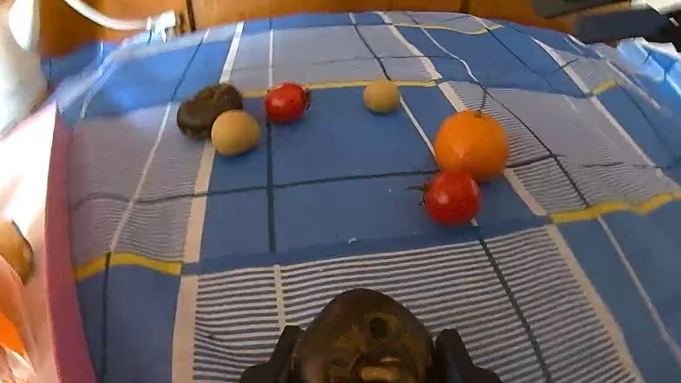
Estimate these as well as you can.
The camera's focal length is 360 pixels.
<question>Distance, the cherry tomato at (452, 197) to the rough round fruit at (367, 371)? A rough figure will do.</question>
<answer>9 cm.</answer>
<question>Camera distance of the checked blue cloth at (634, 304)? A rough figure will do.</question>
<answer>14 cm.</answer>
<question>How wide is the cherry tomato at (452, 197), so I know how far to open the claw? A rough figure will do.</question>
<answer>3 cm.</answer>
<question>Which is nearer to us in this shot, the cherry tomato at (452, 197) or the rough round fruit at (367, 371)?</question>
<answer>The rough round fruit.</answer>
